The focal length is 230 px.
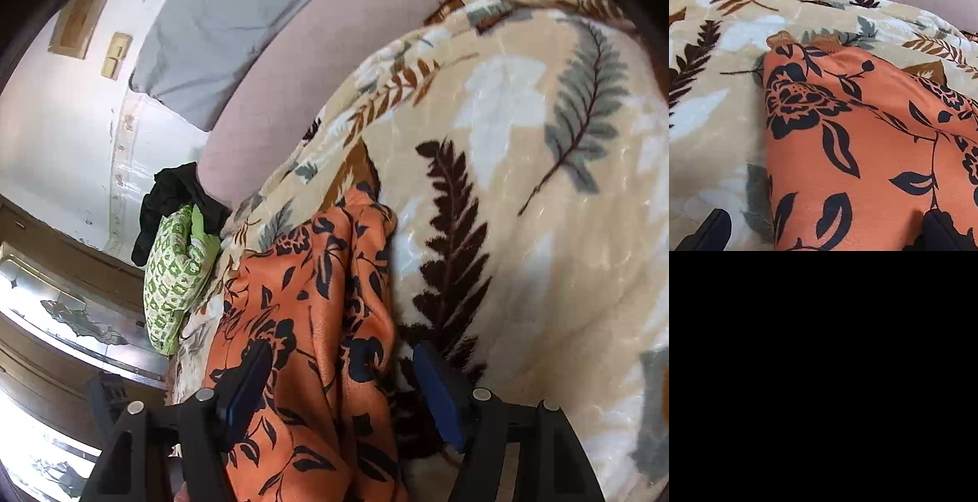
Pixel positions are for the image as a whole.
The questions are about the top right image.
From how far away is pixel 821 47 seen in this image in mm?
202

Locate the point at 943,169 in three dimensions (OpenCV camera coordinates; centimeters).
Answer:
(7.9, 2.7, 13.1)

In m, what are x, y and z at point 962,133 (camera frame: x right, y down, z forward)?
(0.131, 0.004, 0.187)

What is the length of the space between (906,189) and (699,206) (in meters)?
0.136

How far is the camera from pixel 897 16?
38.4 cm

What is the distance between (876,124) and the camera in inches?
5.47

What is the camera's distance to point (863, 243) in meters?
0.093

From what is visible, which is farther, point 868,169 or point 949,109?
point 949,109

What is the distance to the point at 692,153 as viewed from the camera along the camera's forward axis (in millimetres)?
156

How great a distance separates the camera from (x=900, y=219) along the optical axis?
0.102 m

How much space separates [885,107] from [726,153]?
0.134 meters

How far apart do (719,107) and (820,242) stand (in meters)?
0.150

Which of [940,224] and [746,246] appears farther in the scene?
[746,246]

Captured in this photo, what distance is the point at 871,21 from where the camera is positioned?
340 millimetres

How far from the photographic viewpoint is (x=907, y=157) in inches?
4.96

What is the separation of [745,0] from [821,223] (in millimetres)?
333

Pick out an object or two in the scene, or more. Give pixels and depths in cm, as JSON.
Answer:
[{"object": "orange cloth", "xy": [881, 169], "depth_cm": 11.6}]

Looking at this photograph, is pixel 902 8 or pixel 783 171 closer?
pixel 783 171
